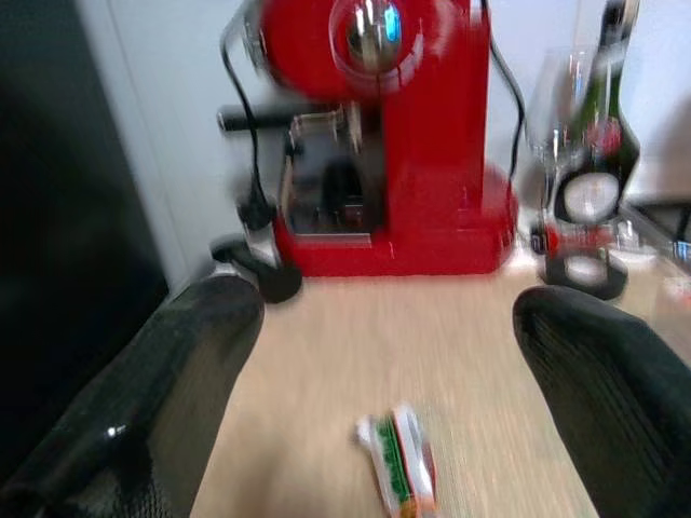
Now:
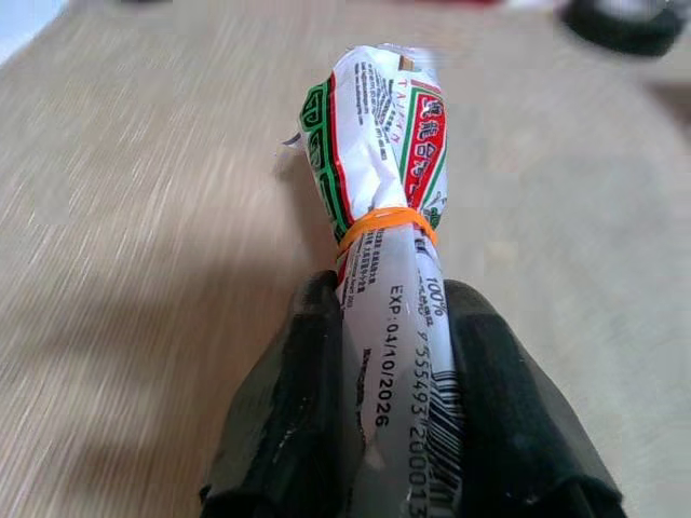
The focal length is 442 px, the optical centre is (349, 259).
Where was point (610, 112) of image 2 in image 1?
hidden
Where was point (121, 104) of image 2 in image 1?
[271, 377]
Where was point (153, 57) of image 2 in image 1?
[284, 343]
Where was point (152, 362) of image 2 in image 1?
out of view
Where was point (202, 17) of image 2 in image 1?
[308, 310]
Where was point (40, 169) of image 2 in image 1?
[236, 425]
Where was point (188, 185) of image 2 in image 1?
[314, 428]
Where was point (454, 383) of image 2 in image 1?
out of view
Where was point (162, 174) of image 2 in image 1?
[300, 422]
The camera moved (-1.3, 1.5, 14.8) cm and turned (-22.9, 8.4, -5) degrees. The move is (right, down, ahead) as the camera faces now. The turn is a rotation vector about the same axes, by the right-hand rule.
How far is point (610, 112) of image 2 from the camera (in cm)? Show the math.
Same point in image 1: hidden, so can't triangulate
Estimated depth ≈ 23.0 cm
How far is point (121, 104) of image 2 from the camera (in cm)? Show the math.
Same point in image 1: (271, 377)
Lens distortion: small
With the camera's turn undone = (271, 377) rotated by (22.9, -8.4, 5) degrees = (201, 188)
Disparity in y = 188 − 104 = 84 px
Pixels from centre = 188 − 259 = -71 px
Depth = (focal length × move down − pixels from centre × move ahead) ÷ disparity = (442 × 1.5 − (-71) × 14.8) ÷ 84 = (663 − (-1050.8)) ÷ 84 = 1713.8 ÷ 84 = 20.4 cm
